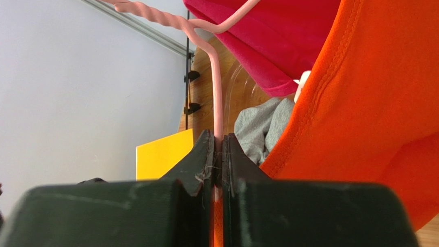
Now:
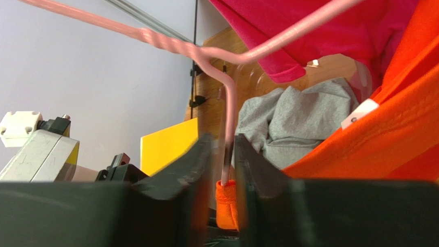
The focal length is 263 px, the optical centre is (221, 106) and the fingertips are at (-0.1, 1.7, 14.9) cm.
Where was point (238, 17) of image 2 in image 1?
[230, 36]
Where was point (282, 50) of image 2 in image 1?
[273, 65]
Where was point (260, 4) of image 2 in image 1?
[252, 22]
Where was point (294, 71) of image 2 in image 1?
[287, 87]
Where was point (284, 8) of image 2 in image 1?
[277, 26]
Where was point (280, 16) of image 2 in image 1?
[273, 33]
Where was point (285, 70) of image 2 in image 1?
[278, 86]
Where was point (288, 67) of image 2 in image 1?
[281, 83]
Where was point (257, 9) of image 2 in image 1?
[249, 28]
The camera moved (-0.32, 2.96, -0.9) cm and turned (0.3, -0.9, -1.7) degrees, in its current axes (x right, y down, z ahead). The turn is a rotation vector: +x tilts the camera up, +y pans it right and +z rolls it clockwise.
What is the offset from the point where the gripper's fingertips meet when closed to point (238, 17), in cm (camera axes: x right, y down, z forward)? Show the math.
Same point in image 1: (230, 36)
Lens distortion: small
With the camera's turn undone = (230, 36) rotated by (-0.3, 0.9, 1.7) degrees = (236, 38)
Disparity in y = 38 - 17 = 21 px
Pixels from centre = 38 - 106 = -68 px
Depth = (focal length * move down - pixels from centre * move ahead) / disparity = (263 * 2.96 - (-68) * (-0.9)) / 21 = (778.48 - 61.2) / 21 = 717.28 / 21 = 34.2 cm
Right of the camera = (x - centre x) * depth / focal length = (238 - 221) * 34.2 / 263 = 2.2 cm
Down from the camera = (y - centre y) * depth / focal length = (17 - 106) * 34.2 / 263 = -11.6 cm
From the fingertips = (right, down, depth) - fingertips = (2.2, -11.6, 34.2) - (-0.1, 1.7, 14.9) = (2.3, -13.3, 19.3) cm
Between the fingers? no
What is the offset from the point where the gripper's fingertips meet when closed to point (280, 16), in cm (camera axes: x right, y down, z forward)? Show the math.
Same point in image 1: (273, 33)
Lens distortion: small
With the camera's turn undone = (273, 33) rotated by (-0.3, 0.9, 1.7) degrees = (279, 36)
Disparity in y = 36 - 16 = 20 px
Pixels from centre = 36 - 106 = -70 px
Depth = (focal length * move down - pixels from centre * move ahead) / disparity = (263 * 2.96 - (-70) * (-0.9)) / 20 = (778.48 - 63) / 20 = 715.48 / 20 = 35.8 cm
Right of the camera = (x - centre x) * depth / focal length = (280 - 221) * 35.8 / 263 = 8.0 cm
Down from the camera = (y - centre y) * depth / focal length = (16 - 106) * 35.8 / 263 = -12.3 cm
From the fingertips = (right, down, depth) - fingertips = (8.0, -12.3, 35.8) - (-0.1, 1.7, 14.9) = (8.1, -14.0, 20.9) cm
Between the fingers? no
